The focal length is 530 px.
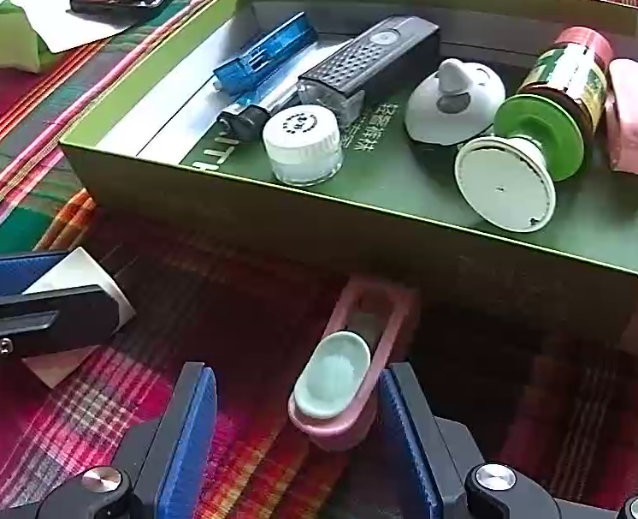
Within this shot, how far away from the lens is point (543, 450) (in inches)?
4.77

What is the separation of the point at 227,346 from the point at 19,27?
11.63 inches

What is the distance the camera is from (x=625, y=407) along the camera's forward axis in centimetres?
12.2

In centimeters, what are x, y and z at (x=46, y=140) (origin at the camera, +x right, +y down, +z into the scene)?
(-15.3, -6.7, 26.4)

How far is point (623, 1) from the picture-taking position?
0.253 meters

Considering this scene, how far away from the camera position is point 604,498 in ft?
0.359

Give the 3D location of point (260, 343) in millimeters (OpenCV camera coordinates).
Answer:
(-18, 26, 158)

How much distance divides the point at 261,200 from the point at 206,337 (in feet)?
0.154

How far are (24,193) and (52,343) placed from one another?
0.133m

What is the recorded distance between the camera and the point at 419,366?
144mm

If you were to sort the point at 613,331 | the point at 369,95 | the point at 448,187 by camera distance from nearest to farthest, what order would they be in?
the point at 613,331 → the point at 448,187 → the point at 369,95

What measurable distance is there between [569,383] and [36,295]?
0.500 feet

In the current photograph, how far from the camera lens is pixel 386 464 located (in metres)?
0.128

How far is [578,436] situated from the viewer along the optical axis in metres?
0.121

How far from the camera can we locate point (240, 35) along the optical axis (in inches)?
10.63

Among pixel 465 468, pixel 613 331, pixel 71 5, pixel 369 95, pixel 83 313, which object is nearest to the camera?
pixel 465 468

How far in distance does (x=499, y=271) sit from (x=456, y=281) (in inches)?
0.58

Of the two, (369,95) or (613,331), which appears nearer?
(613,331)

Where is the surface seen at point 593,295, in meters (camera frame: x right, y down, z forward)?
(0.069, 0.009, 0.119)

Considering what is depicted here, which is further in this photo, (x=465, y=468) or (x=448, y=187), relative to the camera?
(x=448, y=187)

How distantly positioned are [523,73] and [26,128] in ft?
0.915

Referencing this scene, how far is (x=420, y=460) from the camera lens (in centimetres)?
8.6

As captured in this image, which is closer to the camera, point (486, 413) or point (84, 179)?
point (486, 413)
